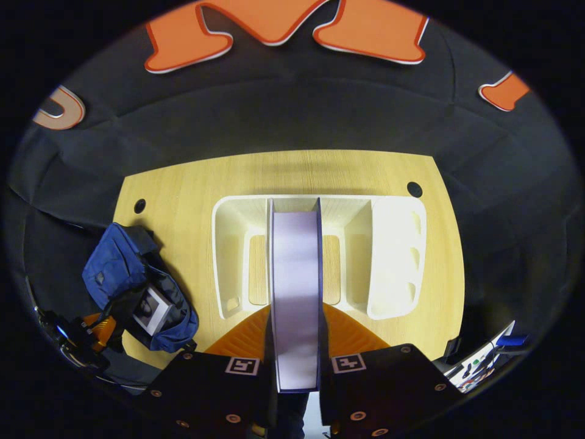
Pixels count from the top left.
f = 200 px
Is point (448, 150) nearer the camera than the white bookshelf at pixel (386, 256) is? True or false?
False.
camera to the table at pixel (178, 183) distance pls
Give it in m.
It's about 0.51 m away.
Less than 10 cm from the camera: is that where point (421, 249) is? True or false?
False.
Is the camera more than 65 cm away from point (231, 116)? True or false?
False.
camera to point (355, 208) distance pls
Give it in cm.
32 cm from the camera.
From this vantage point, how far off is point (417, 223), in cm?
It's roughly 27 cm from the lens.
